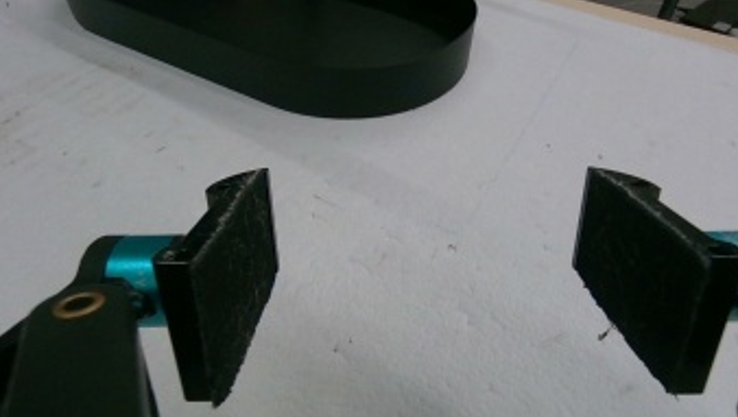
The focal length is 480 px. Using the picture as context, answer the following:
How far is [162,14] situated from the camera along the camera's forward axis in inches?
13.27

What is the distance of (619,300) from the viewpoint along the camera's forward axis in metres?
0.092

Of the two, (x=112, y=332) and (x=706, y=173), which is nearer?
(x=112, y=332)

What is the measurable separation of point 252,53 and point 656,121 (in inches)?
8.65

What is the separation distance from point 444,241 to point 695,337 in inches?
4.92

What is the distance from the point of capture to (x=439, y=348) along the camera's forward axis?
162mm

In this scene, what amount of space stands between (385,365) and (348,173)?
9.7 cm

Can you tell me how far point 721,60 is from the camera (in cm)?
30.6

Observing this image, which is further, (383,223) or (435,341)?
(383,223)

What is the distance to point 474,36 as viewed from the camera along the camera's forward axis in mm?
322

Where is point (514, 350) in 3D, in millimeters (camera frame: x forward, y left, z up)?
(161, -51, -49)

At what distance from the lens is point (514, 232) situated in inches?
7.85

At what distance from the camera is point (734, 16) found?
67.44 inches

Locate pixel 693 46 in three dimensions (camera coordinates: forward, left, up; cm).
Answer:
(31.7, -22.2, 11.1)

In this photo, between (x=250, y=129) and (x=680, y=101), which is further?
(x=680, y=101)

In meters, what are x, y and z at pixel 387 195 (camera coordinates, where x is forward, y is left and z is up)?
(0.214, -0.009, 0.006)

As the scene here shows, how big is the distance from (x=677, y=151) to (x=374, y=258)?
0.172 metres

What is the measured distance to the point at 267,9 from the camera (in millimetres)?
344

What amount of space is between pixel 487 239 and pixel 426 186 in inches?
1.54

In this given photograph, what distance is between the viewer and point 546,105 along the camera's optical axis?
26.6cm

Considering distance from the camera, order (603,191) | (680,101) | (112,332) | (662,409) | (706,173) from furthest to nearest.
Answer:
(680,101), (706,173), (662,409), (603,191), (112,332)

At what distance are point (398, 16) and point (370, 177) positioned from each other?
0.169 m

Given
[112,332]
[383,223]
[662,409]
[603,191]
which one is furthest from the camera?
[383,223]
